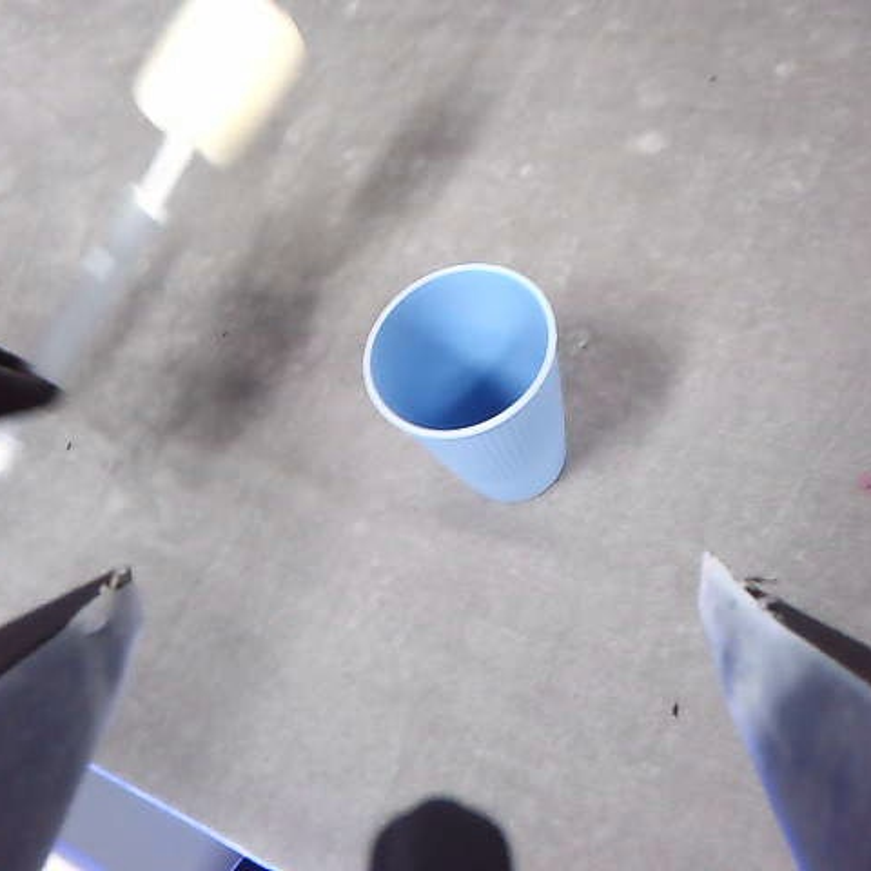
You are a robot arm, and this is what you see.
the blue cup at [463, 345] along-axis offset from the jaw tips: 26.6cm.
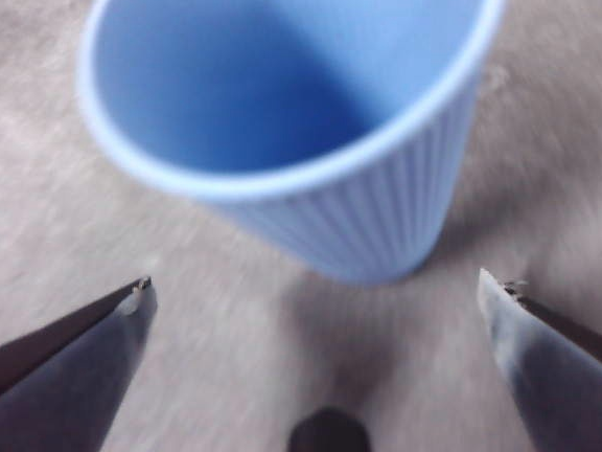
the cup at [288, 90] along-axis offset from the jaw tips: 4.1cm.
